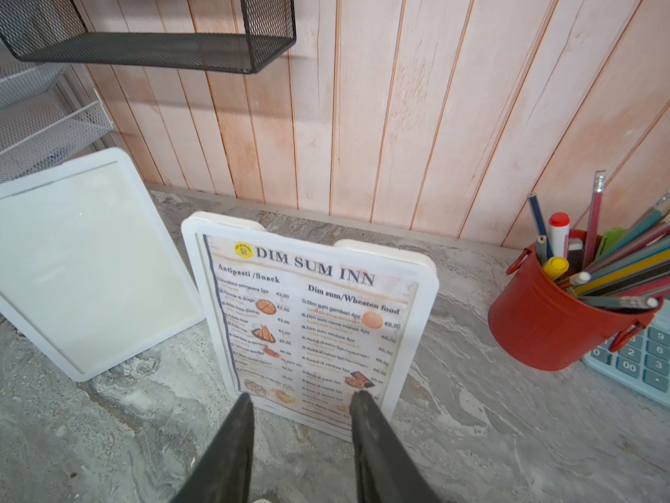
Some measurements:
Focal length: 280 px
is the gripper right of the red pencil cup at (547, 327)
no
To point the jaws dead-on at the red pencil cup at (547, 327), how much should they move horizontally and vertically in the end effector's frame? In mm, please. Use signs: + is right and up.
239, -103
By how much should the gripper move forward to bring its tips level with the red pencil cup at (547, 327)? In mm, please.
156
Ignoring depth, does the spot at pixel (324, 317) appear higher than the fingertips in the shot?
yes
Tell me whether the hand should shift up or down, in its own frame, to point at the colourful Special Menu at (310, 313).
down
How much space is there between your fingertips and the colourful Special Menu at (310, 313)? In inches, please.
4.2
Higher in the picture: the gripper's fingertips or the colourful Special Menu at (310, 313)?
the colourful Special Menu at (310, 313)
